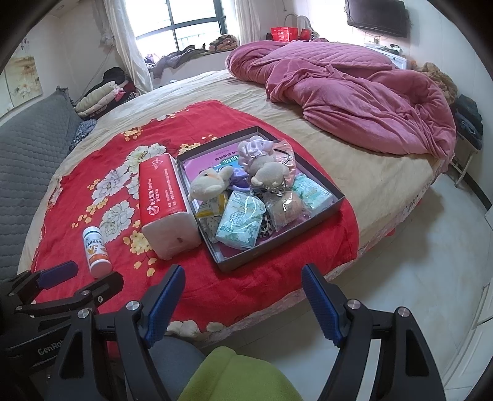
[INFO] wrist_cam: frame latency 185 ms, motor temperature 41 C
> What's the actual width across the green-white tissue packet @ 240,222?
around 5.5 cm
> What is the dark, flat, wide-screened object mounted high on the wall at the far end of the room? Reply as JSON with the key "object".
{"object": "television"}
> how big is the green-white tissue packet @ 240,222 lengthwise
around 8.0 cm
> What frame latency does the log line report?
185 ms
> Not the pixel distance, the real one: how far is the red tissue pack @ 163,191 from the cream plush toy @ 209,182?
around 7.8 cm
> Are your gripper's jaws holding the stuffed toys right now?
No, they aren't.
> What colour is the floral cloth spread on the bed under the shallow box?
Red
